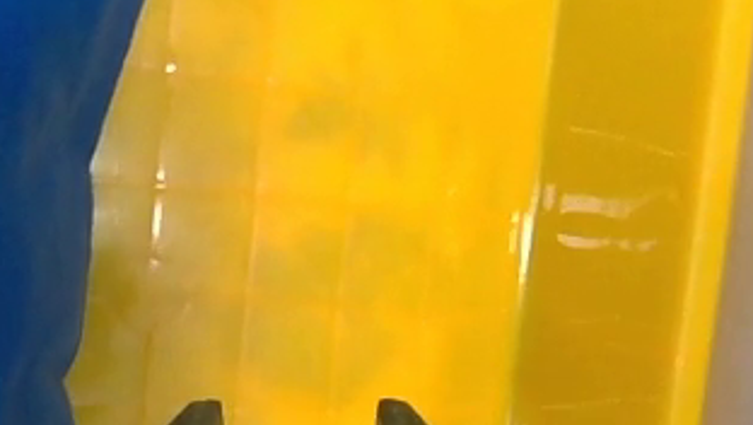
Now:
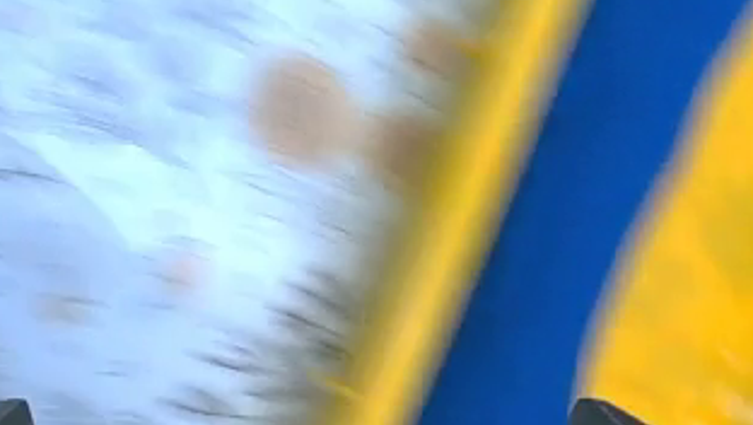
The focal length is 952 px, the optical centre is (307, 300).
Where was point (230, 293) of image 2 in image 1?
out of view
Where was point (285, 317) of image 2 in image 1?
out of view
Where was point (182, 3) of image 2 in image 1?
out of view
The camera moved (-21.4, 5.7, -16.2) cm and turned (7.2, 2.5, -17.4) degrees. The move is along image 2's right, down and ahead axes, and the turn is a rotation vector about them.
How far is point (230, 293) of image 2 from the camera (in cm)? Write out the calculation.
In image 1: out of view, so can't triangulate
Estimated depth ≈ 32.5 cm
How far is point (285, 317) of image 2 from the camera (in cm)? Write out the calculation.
In image 1: out of view, so can't triangulate
Estimated depth ≈ 33.4 cm
